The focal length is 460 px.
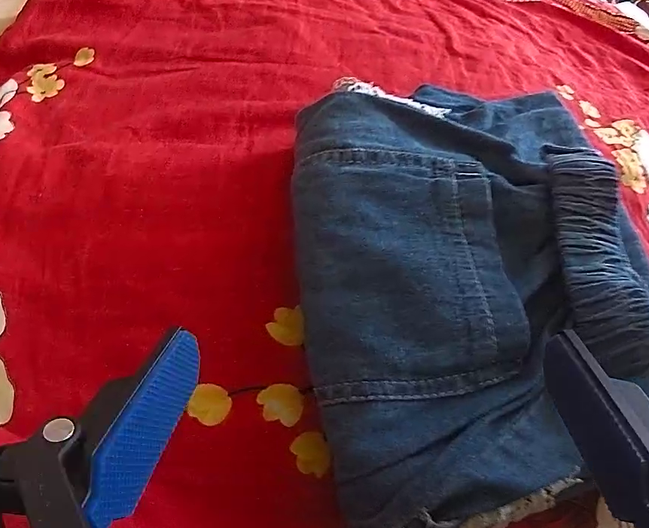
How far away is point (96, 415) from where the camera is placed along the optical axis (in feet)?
0.262

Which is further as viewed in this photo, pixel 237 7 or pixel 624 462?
pixel 237 7

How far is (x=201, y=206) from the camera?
208mm

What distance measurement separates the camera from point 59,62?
0.266 metres

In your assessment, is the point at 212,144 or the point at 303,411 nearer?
the point at 303,411

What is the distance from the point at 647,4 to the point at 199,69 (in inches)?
74.04

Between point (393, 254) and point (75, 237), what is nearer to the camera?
point (393, 254)

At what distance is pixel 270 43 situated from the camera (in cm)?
29.9

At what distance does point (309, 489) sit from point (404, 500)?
0.140ft

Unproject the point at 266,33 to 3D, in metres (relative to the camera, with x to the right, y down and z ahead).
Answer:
(-0.045, -0.166, 0.306)

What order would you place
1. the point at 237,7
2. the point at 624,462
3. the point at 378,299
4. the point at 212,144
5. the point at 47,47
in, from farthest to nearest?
1. the point at 237,7
2. the point at 47,47
3. the point at 212,144
4. the point at 378,299
5. the point at 624,462

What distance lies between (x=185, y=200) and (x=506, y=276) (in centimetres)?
14.4

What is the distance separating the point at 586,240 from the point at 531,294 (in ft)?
0.107

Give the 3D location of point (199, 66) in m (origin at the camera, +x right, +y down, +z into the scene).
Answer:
(-0.085, -0.127, 0.277)

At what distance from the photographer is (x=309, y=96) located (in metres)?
0.271

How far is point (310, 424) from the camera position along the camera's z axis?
0.164 metres

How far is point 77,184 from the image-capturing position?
0.657 ft

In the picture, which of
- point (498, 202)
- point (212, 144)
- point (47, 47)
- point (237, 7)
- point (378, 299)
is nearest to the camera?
point (378, 299)

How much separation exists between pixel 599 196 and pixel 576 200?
12 millimetres

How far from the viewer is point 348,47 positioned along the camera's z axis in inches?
12.46

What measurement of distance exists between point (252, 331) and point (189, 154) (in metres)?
0.102

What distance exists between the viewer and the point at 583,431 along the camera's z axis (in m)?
0.081

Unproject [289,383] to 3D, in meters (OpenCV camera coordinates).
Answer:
(-0.014, 0.045, 0.170)
